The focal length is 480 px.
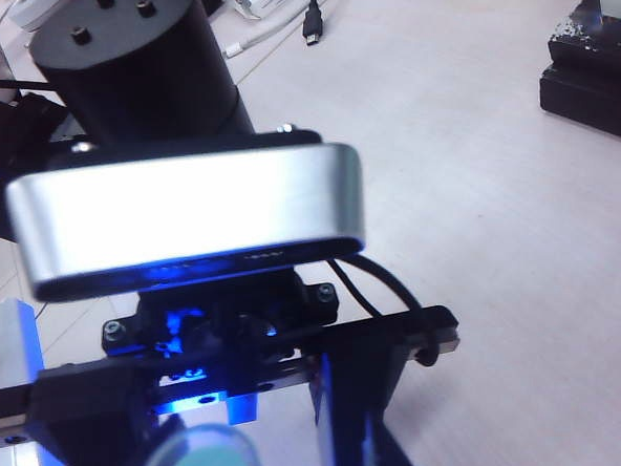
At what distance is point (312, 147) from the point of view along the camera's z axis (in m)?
0.096

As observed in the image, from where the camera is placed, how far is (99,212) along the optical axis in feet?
0.291

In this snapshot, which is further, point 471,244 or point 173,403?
point 471,244

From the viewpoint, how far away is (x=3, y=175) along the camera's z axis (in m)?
0.213

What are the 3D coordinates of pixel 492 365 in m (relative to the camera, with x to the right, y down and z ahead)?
(0.093, 0.068, 0.241)

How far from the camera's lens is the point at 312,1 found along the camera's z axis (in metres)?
0.520

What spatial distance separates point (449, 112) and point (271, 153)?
0.964ft

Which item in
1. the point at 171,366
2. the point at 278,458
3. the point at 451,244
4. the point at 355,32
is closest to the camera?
the point at 171,366

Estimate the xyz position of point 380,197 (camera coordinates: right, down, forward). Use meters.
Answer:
(0.050, -0.025, 0.342)

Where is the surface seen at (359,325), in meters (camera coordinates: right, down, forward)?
(0.016, 0.030, 0.153)

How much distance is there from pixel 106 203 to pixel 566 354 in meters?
0.222

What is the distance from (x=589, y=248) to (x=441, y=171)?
10.9cm

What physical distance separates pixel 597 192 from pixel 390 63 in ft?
0.732

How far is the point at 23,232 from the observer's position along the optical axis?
0.090m

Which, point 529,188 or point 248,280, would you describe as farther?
point 529,188

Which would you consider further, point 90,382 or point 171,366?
point 171,366

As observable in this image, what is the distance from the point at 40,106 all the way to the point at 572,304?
11.16 inches

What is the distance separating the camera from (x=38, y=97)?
0.244m

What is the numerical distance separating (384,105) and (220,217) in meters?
0.331

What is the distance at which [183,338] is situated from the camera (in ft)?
0.522

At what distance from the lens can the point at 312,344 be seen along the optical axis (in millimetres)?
162

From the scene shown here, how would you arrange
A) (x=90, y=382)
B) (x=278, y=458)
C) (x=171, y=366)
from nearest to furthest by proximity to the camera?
(x=90, y=382) → (x=171, y=366) → (x=278, y=458)

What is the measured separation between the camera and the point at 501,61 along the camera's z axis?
359 millimetres
